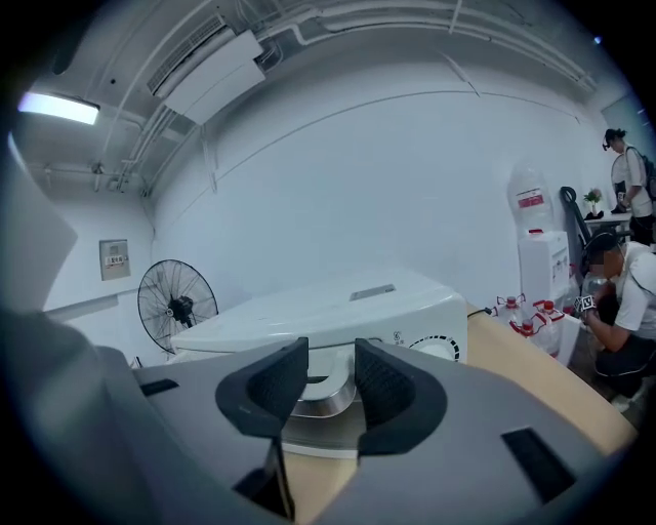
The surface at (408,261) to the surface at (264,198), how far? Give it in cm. About 112.9 cm.
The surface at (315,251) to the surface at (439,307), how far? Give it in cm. About 96.0 cm.
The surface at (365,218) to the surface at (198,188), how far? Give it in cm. About 180.4 cm.
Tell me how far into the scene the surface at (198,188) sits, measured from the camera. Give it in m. Roughly 1.296 m from the viewpoint.
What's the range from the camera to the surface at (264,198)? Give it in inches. Close to 43.2 in.
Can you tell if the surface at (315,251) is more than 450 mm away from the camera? Yes.
